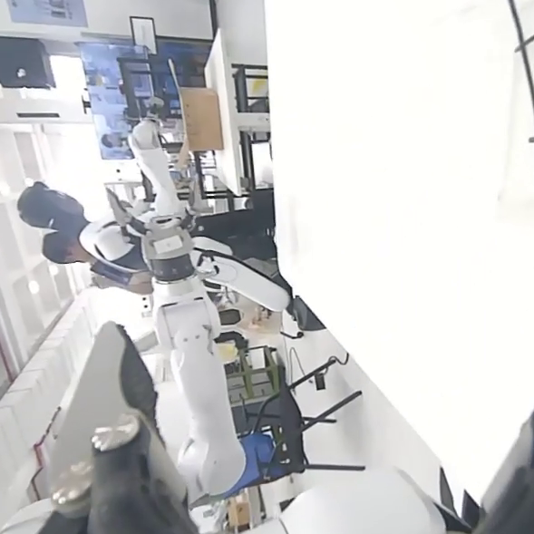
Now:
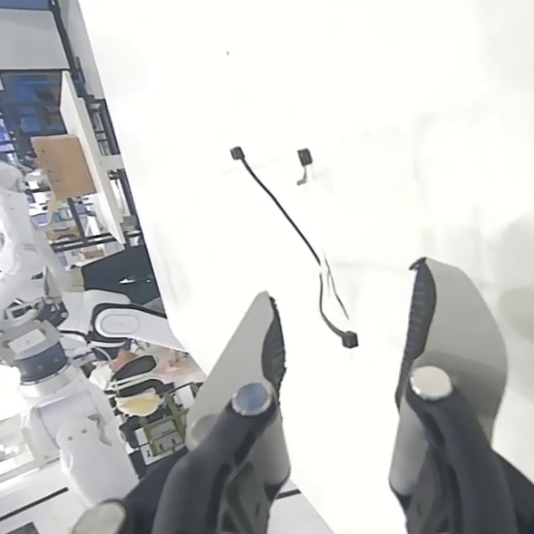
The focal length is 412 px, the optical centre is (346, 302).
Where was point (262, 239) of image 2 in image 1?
[439, 139]
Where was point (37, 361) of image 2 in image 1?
[172, 264]
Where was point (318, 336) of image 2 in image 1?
[492, 232]
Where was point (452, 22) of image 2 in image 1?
out of view
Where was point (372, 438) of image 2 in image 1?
out of view
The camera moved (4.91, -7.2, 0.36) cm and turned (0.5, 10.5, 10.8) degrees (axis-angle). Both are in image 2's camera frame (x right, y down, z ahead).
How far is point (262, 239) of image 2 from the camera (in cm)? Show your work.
Match in image 1: (439, 139)
Lens distortion: small
With the camera's turn undone = (439, 139) rotated by (-0.5, -10.5, -10.8) degrees = (331, 139)
Parallax in y = 139 − 239 = -100 px
Pixels from centre = 139 − 302 = -163 px
Depth = (focal length × move down − pixels from centre × move ahead) / parallax = (412 × (-7.2) − (-163) × 0.36) / (-100) = (-2966.4 − (-58.68)) / (-100) = -2907.72 / (-100) = 29.1 cm
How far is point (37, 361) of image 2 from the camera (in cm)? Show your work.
Match in image 1: (172, 264)
Lens distortion: too large to triangulate
Depth ≈ 56.0 cm
